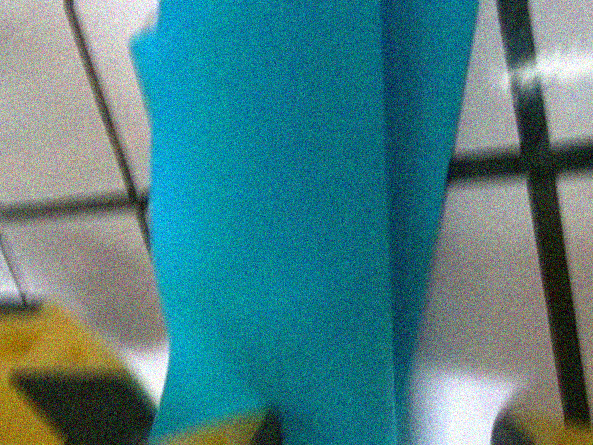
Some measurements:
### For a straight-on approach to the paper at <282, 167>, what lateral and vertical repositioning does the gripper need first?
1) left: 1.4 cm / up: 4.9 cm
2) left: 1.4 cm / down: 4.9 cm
1

